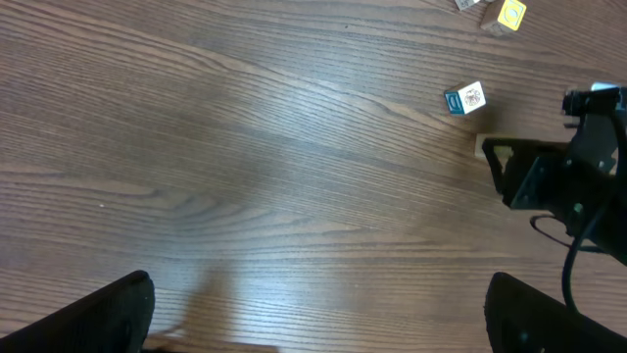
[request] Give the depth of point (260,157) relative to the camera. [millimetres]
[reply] Roughly 373 mm
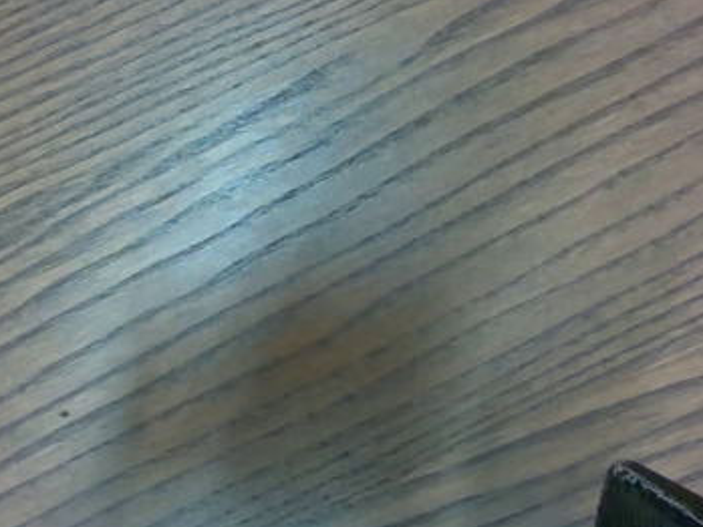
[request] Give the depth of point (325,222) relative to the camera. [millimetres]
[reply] Roughly 190 mm
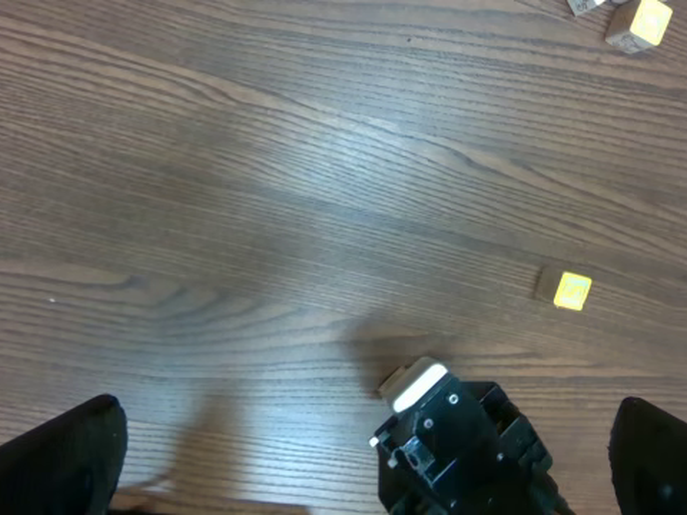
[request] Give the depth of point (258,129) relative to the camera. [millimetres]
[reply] Roughly 359 mm
